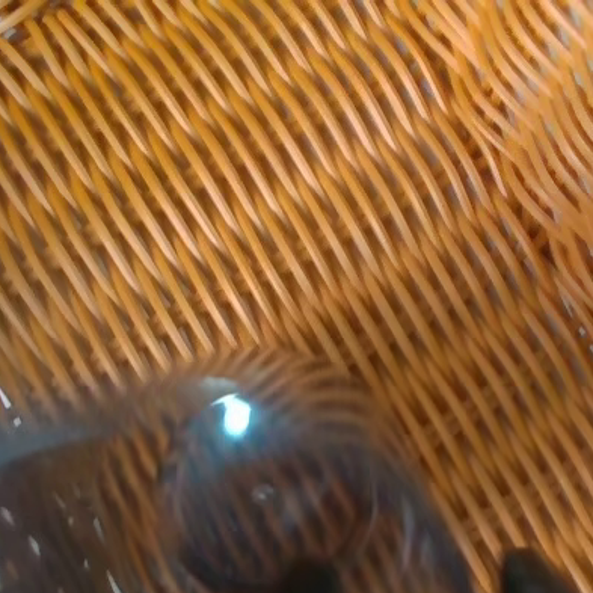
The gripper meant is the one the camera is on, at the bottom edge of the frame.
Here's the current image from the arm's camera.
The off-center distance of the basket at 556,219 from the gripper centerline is 3.6 cm right.
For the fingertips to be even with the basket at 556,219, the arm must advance 9.4 cm.
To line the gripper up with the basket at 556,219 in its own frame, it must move 2.7 cm up.
